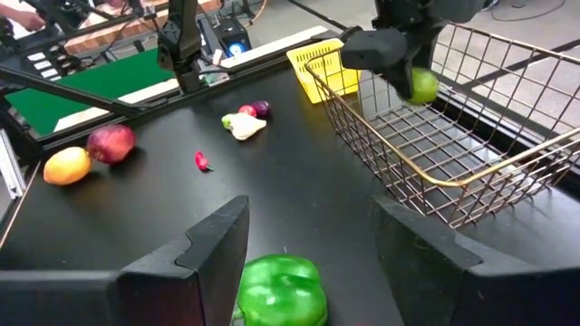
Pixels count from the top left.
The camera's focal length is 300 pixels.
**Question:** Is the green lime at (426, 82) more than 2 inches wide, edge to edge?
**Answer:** No.

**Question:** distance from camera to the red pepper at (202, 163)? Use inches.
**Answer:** 19.0 inches.

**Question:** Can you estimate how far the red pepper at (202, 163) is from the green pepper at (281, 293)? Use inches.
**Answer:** 11.8 inches.

